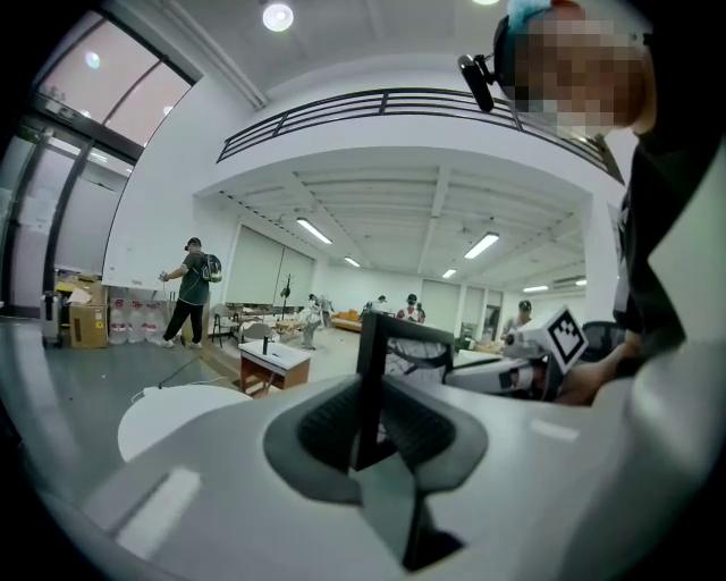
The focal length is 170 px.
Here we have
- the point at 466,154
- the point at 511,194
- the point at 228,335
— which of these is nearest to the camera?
the point at 466,154

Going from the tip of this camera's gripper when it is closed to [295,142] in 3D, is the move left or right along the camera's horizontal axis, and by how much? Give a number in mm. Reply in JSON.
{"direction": "left", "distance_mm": 778}

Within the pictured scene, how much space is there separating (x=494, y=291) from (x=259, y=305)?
7.126 meters

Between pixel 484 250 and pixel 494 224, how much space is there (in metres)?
1.143

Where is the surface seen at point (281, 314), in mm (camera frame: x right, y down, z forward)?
(-2699, 762, 4981)

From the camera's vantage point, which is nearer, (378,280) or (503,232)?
(503,232)

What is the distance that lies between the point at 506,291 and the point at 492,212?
4.106 m

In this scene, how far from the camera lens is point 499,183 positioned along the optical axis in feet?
4.700

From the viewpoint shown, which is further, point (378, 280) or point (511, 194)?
point (378, 280)

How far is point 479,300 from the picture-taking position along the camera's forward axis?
16.566 feet

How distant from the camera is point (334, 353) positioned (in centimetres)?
376.5

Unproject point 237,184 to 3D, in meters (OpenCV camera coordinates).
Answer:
(-1.839, -1.498, 1.831)

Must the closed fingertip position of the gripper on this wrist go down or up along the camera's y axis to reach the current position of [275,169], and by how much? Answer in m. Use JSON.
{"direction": "up", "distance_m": 1.424}

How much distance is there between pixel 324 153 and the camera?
130.2 centimetres

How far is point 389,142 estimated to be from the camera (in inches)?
44.96

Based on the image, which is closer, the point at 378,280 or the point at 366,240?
the point at 366,240

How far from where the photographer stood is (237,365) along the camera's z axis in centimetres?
197.7

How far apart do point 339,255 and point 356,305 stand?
1.738m

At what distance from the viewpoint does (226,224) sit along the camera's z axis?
2787 millimetres

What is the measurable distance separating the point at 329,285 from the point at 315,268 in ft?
2.408

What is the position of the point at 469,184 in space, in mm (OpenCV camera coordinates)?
(1166, -1233, 1628)

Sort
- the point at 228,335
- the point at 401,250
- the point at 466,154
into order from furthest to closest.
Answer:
1. the point at 401,250
2. the point at 228,335
3. the point at 466,154

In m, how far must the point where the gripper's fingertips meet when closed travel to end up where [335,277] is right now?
5.789

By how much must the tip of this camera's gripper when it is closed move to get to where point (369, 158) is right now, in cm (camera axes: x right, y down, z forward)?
(0.0, -124.5, 120.4)

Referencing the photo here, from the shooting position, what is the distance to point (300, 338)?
4284mm

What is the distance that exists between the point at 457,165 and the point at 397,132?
23.13 inches

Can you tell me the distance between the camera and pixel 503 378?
0.147m
